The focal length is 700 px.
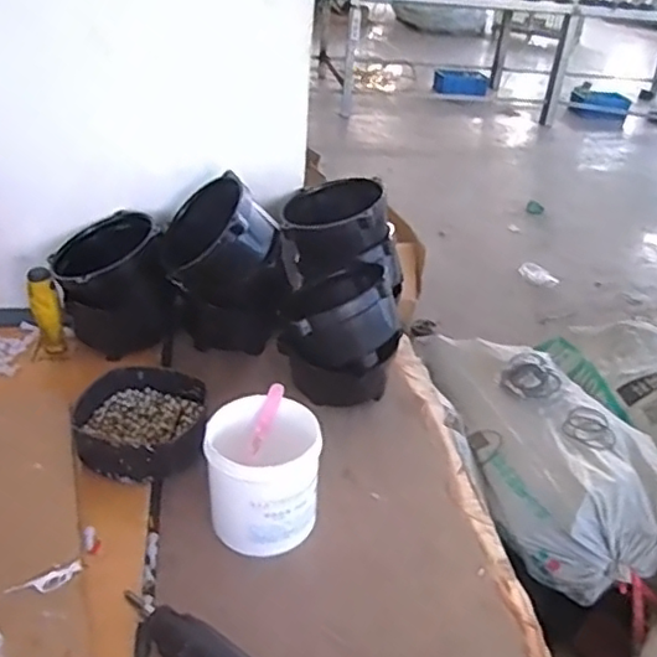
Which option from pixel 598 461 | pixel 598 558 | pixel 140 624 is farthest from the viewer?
pixel 598 461

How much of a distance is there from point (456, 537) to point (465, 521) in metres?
0.021

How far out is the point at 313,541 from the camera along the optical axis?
0.629m

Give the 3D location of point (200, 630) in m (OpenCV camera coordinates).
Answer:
(-0.092, 0.216, 0.505)

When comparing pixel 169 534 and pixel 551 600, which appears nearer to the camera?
pixel 169 534

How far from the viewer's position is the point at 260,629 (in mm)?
545

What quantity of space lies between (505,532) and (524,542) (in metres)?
0.046

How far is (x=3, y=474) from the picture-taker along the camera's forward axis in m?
0.650

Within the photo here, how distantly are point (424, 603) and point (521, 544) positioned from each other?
2.741 feet

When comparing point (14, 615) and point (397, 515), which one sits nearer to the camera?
point (14, 615)

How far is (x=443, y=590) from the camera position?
1.923 ft

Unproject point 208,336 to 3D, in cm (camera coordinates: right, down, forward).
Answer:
(-14.4, 1.0, 84.8)

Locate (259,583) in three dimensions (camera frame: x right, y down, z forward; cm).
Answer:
(-5.7, 21.3, 58.9)

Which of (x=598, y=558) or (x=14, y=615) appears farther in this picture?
(x=598, y=558)

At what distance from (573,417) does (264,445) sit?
1.065 m

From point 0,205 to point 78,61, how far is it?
202 millimetres

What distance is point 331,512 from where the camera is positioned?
65.9 cm

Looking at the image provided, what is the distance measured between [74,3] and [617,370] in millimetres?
1657

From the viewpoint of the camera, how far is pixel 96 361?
0.841 meters

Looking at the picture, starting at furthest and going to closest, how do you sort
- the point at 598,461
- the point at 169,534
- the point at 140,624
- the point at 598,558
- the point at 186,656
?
the point at 598,461 > the point at 598,558 > the point at 169,534 > the point at 140,624 > the point at 186,656

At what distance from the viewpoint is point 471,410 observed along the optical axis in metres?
1.634

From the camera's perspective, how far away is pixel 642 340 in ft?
6.897

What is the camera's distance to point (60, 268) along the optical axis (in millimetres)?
836
